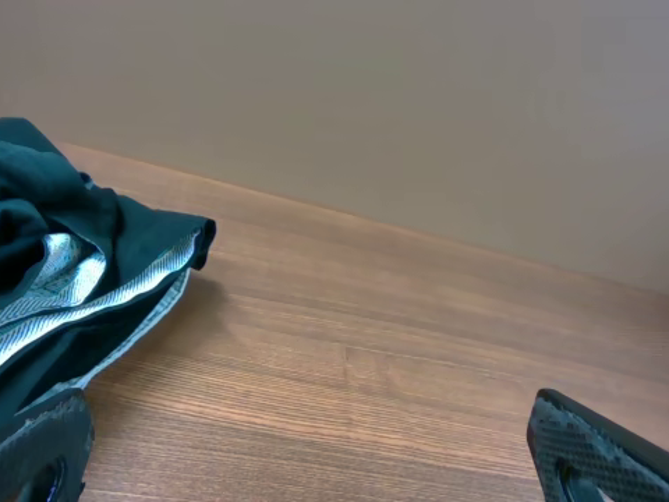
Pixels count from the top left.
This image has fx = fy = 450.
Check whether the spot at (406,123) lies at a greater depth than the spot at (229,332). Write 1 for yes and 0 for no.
1
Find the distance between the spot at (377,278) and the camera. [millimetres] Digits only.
506
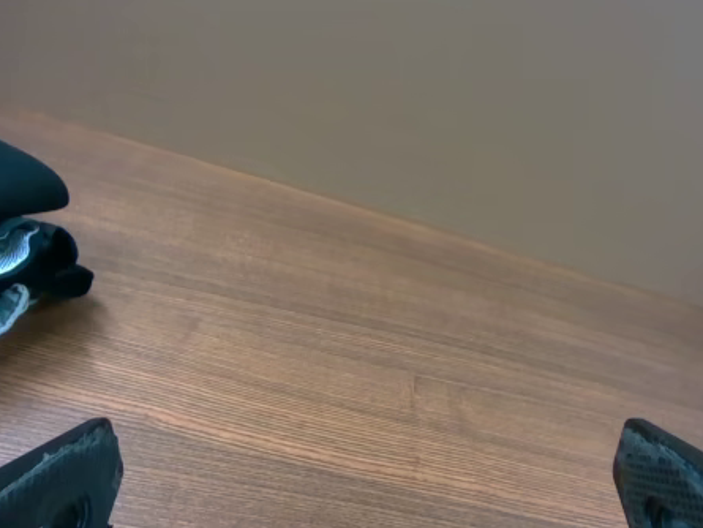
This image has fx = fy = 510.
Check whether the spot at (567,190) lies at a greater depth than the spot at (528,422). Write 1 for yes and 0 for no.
1
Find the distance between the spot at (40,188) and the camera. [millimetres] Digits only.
294
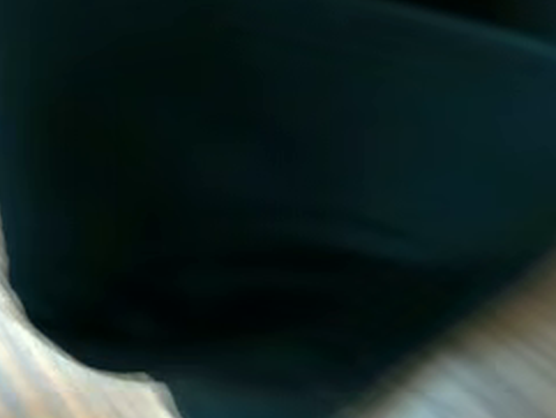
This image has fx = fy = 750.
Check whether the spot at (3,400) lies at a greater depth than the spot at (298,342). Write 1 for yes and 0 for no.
1
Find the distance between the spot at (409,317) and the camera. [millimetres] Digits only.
218
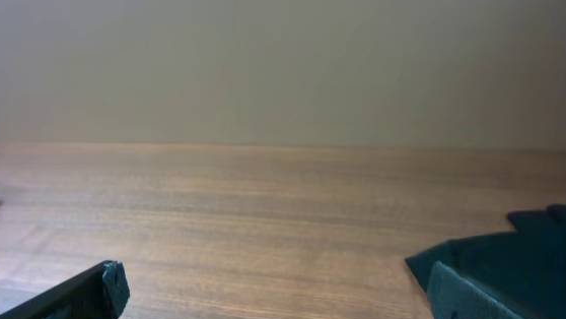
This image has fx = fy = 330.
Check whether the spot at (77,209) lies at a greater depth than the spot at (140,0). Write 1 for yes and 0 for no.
0
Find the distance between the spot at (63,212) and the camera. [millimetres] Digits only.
470
